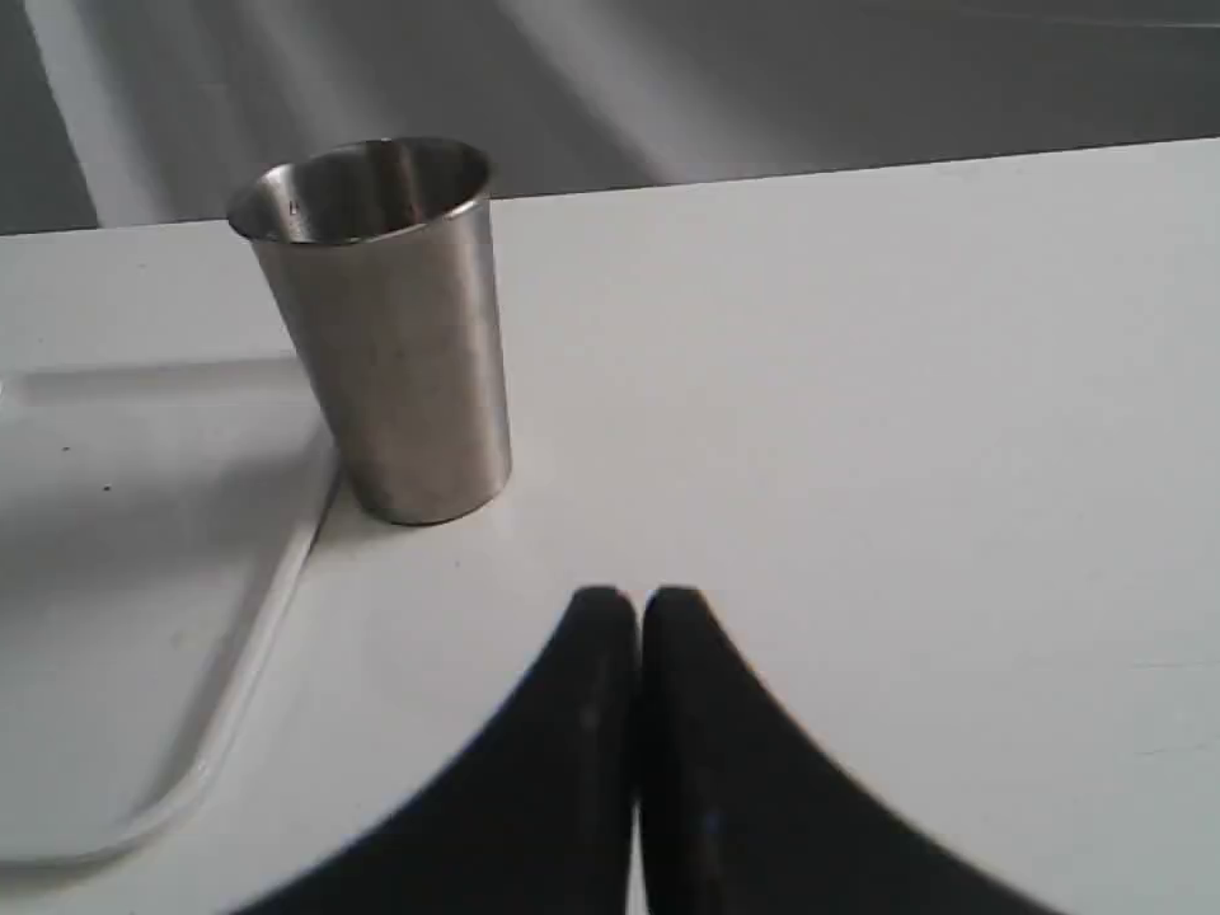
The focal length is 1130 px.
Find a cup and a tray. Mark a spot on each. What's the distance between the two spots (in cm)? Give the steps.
Cup: pixel (389, 337), depth: about 37.1 cm
Tray: pixel (27, 713), depth: about 35.7 cm
Offset across the image: about 16.2 cm
Depth offset = 37.1 - 35.7 = 1.4 cm
Total distance = sqrt(offset across the image^2 + depth offset^2) = sqrt(16.2^2 + 1.4^2) = 16.3 cm
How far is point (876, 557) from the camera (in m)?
0.39
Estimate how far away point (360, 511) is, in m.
0.43
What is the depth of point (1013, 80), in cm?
111.7
